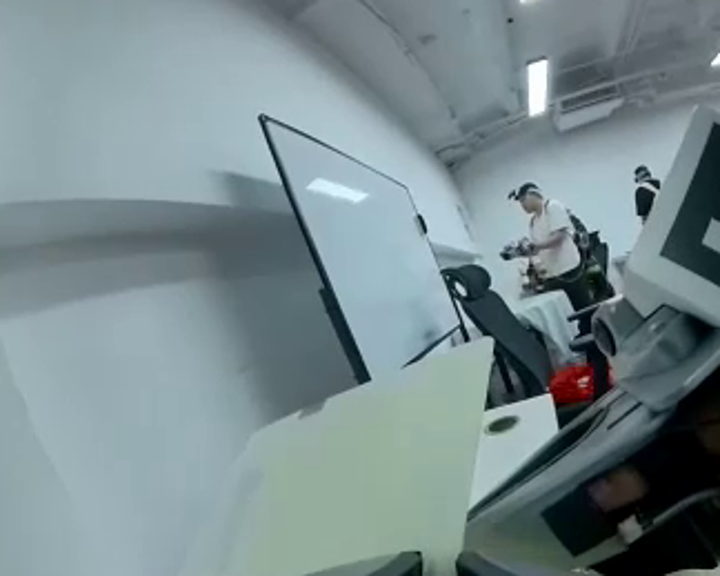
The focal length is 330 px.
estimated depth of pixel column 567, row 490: 0.070 m
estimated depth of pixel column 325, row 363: 1.242 m
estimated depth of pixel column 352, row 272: 1.090 m
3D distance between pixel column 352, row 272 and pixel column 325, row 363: 0.375 m
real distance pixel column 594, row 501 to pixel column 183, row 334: 0.948 m
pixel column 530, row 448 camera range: 0.373 m
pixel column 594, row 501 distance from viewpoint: 0.065 m
